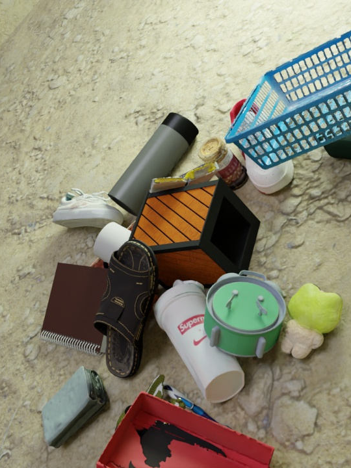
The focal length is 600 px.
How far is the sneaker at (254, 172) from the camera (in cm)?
116.3
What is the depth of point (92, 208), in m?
1.359
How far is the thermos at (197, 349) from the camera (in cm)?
98.0
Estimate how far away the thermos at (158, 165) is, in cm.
135.2
